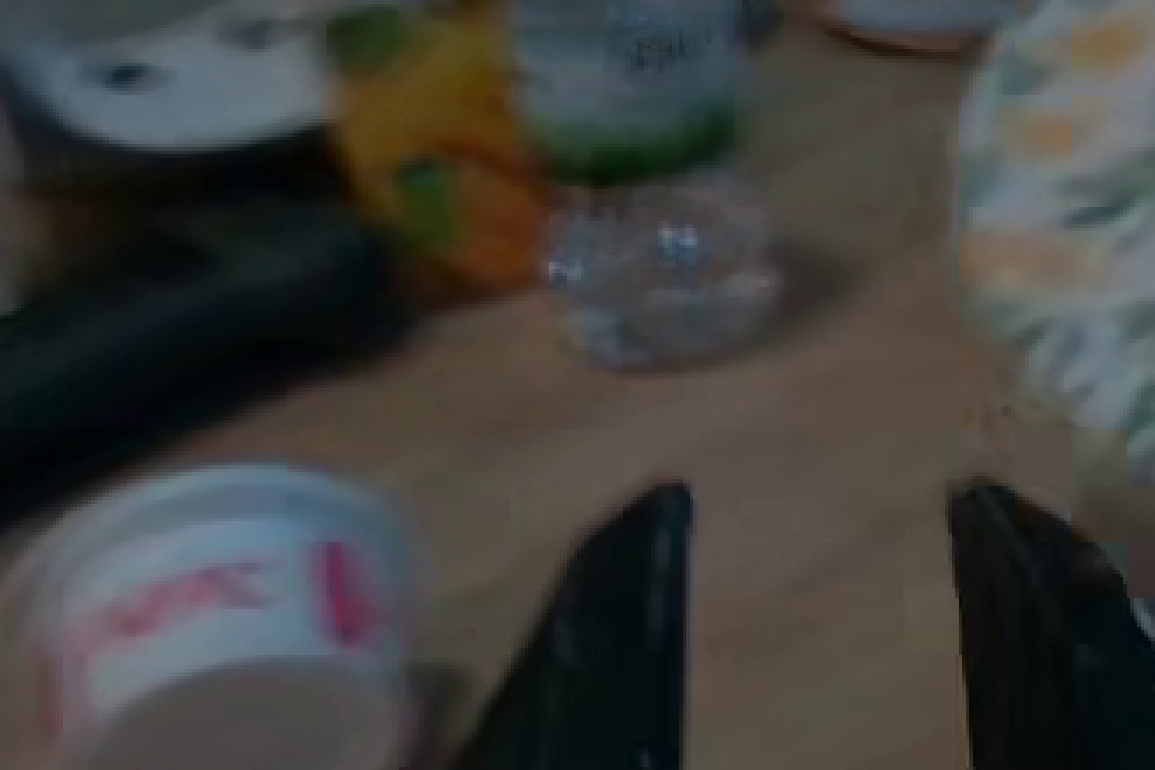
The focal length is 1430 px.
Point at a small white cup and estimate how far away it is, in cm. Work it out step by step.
Position in the image: (222, 649)
Endpoints: (49, 729), (411, 570)
Apparent size = √((411 - 49)² + (729 - 570)²) = 395 px
Actual size ≈ 6.4 cm
Depth = focal length × actual size / apparent size = 1430 × 6.4 / 395 = 23.2 cm
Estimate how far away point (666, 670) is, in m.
0.083
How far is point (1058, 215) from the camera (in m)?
0.207
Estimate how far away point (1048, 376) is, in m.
0.189
